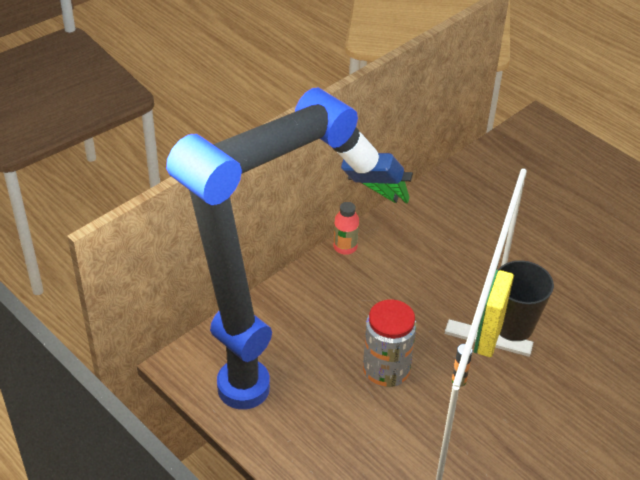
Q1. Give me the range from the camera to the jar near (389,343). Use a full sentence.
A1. The jar near (389,343) appears at a camera distance of 1.85 metres.

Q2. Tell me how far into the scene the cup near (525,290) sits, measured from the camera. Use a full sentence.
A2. Relative to the camera, the cup near (525,290) sits at a depth of 1.74 metres.

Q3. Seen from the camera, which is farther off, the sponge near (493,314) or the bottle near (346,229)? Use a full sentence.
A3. Measured from the camera, the farther of the sponge near (493,314) and the bottle near (346,229) is the bottle.

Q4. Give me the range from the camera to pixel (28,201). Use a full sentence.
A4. Seen from the camera, pixel (28,201) lies at a depth of 3.14 metres.

